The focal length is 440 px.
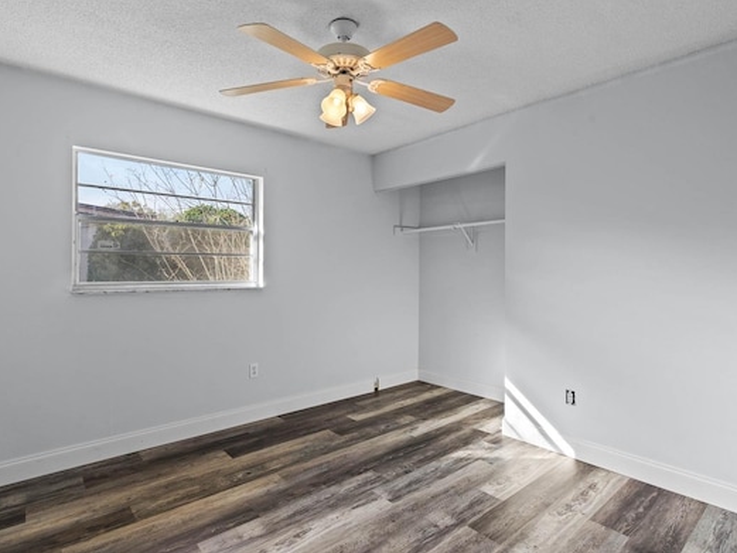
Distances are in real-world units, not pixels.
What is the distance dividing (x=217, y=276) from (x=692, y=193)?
3.32m

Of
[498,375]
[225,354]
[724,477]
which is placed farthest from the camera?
[498,375]

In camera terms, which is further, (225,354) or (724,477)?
(225,354)

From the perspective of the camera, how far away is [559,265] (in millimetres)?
3163

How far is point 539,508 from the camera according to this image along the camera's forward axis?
95.0 inches

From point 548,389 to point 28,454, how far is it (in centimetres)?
347

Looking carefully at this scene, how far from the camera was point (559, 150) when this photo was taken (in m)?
3.15

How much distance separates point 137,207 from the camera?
3.16 metres

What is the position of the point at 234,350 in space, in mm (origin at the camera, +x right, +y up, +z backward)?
(-1116, -610, -3585)

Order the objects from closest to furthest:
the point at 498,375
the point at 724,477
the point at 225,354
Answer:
1. the point at 724,477
2. the point at 225,354
3. the point at 498,375

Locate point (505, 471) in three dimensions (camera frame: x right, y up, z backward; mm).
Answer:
(886, -1266, -2849)

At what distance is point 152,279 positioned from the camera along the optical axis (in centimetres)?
322

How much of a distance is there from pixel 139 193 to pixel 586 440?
11.9ft

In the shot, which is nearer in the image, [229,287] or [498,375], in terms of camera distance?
[229,287]

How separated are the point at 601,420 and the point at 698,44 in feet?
7.53

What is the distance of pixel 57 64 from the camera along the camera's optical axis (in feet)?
8.38

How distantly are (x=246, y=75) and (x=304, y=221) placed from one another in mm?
1554

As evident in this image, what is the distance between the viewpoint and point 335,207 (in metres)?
4.32

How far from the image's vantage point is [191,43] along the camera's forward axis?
7.66ft

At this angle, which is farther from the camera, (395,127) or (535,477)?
(395,127)

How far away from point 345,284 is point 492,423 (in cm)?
186

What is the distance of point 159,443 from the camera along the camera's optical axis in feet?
10.4

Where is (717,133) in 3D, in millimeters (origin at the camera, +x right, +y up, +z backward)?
(1951, 798, -2493)
